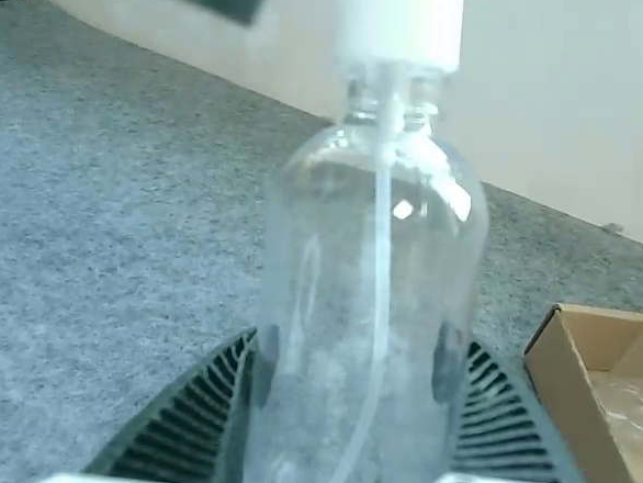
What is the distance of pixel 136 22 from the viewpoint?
55.6 centimetres

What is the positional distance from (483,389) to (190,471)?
74mm

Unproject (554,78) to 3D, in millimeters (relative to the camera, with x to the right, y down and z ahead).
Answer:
(178, -124, 377)

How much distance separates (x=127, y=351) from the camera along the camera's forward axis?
0.237 meters

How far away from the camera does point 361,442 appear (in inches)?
5.00

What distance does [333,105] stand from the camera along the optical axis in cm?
48.0

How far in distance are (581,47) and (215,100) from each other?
0.315 m

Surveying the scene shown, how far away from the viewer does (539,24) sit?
1.198ft

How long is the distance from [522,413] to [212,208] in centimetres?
26.2

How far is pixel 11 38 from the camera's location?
0.517 meters

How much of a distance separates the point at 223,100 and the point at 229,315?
284mm

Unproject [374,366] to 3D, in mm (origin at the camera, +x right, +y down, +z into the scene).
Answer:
(13, 31, 121)

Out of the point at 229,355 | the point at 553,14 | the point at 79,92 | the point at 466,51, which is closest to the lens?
the point at 229,355

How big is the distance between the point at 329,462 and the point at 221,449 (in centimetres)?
3.4

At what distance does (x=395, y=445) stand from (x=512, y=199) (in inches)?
13.42

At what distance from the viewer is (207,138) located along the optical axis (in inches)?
16.32

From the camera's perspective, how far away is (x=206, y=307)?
0.875ft

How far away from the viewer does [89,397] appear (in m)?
0.216

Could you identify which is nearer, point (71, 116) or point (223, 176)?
point (223, 176)

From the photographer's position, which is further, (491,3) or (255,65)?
(255,65)

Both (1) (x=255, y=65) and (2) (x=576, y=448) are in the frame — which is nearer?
(2) (x=576, y=448)

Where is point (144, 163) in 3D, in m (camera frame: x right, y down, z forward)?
(-0.132, -0.058, 0.370)

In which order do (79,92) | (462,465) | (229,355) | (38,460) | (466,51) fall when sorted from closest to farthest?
(462,465) < (229,355) < (38,460) < (466,51) < (79,92)
